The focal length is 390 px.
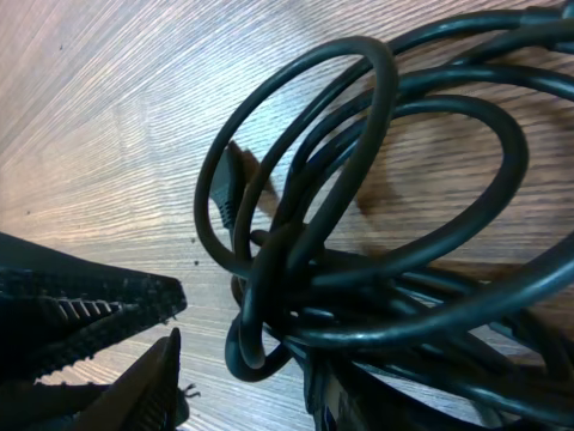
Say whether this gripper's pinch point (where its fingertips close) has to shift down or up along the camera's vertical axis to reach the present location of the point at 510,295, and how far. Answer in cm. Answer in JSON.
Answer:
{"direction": "up", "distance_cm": 2.2}

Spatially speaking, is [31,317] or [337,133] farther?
[337,133]

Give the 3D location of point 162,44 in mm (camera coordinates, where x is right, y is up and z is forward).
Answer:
(-78, 107, 235)

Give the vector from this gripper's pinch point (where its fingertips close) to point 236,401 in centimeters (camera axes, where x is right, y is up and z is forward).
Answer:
(-2.2, -7.9, 14.0)

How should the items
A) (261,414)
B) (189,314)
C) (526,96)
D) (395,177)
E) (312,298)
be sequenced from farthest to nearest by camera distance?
(189,314), (261,414), (395,177), (526,96), (312,298)

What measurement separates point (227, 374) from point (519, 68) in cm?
21.0

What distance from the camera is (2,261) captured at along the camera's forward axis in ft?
0.395

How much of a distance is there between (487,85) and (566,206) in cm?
4.5

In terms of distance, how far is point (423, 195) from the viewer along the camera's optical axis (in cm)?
15.2

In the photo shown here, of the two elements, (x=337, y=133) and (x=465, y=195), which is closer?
(x=465, y=195)

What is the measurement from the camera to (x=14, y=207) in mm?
448

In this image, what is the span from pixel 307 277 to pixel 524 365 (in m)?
0.090

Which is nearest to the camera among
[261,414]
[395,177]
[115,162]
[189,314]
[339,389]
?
[339,389]

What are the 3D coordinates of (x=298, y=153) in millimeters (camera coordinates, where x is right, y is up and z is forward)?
(4, 25, 161)

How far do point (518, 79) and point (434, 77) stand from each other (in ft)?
0.075

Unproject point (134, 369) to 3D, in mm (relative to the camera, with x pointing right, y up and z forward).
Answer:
(-29, -29, 71)

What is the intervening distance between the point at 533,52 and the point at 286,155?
0.327 feet

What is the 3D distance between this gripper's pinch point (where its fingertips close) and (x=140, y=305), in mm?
59

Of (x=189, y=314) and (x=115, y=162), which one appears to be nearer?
(x=189, y=314)

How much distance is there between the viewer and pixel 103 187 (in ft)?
0.990

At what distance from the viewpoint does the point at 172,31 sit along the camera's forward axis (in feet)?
0.744

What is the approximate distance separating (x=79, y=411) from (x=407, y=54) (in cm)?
15.7

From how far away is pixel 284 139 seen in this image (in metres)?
0.159

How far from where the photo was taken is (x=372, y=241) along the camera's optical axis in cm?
16.7

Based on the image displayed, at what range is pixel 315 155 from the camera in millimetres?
156

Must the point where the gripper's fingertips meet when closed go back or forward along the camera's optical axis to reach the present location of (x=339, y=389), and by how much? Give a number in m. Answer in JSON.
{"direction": "back", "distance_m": 0.021}

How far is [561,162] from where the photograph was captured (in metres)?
0.127
